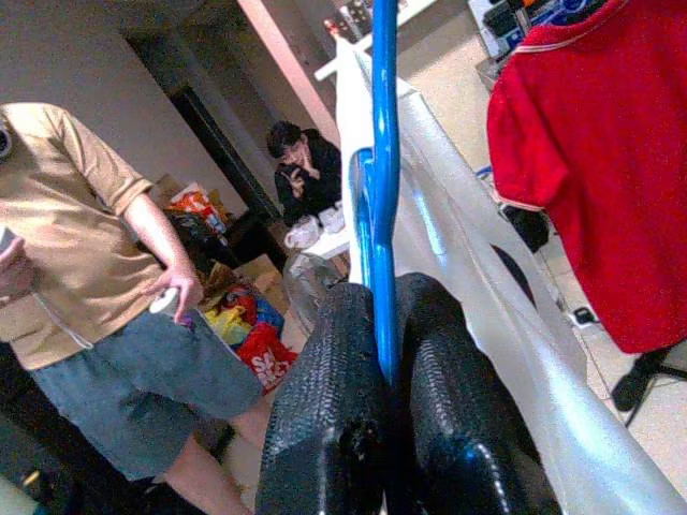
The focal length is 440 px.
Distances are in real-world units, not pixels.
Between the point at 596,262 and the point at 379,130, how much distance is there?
2.988ft

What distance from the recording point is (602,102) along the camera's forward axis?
2.424 ft

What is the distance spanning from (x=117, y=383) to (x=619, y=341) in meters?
1.08

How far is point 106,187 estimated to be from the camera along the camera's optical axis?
3.189ft

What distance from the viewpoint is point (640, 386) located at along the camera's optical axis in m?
0.90

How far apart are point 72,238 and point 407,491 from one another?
1013 millimetres

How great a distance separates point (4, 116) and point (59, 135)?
10.2 centimetres

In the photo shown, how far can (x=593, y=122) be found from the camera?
0.75 m

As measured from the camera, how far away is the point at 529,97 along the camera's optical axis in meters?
0.76

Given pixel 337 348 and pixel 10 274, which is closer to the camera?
pixel 337 348

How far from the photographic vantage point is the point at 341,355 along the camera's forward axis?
0.07 metres

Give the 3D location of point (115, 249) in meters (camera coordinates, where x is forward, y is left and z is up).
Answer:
(0.941, 0.502, 0.004)

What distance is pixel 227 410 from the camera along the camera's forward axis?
3.506 ft

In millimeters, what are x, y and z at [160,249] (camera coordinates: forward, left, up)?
(943, 403, 4)

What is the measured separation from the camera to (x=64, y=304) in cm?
88.1

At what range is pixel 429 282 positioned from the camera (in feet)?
0.29

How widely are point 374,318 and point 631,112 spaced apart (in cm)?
86.1

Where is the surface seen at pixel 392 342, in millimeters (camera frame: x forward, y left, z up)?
(70, -8, -15)

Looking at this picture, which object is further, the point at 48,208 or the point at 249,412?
the point at 249,412

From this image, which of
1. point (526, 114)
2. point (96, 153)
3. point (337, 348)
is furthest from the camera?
point (96, 153)

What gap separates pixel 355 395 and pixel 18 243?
927 mm

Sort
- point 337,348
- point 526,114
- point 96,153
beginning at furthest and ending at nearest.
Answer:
point 96,153, point 526,114, point 337,348

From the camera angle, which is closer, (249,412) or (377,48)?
(377,48)
